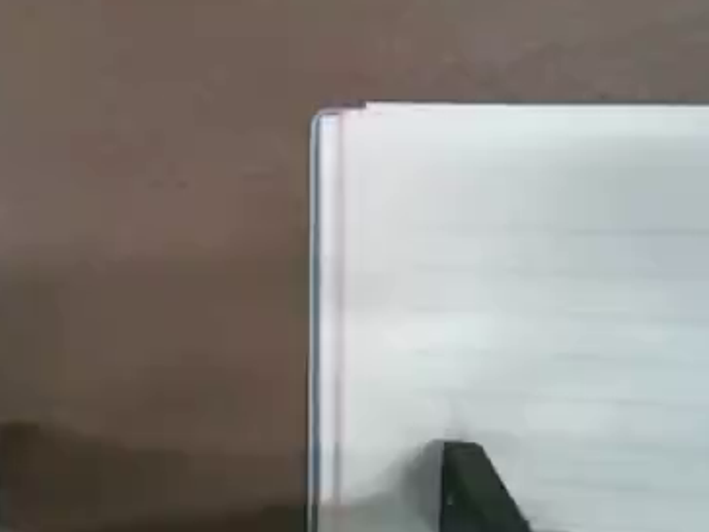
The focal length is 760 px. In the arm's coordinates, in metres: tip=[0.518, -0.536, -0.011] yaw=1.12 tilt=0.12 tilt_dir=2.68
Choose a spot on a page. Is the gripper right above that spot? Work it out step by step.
Page: pixel (608, 310)
Where the gripper would land: (220, 448)
Gap right in the image ≈ 0.076 m
Gap up in the image ≈ 0.029 m
Image right, in the arm's axes = (cos(yaw), sin(yaw)) = (cos(1.12), sin(1.12)) = (0.436, 0.900)
Image up, in the arm's axes = (-sin(yaw), cos(yaw)) = (-0.900, 0.436)
Move = gap right * image right + gap up * image up = 0.076 * (0.436, 0.900) + 0.029 * (-0.900, 0.436) = (0.007, 0.081) m
New position = tip + move = (0.518, -0.536) + (0.007, 0.081) = (0.525, -0.455) m
Length of the move = sqrt(0.007^2 + 0.081^2) = 0.081 m
Lined up (within 0.02 m)? 0.081 >= 0.02, so no
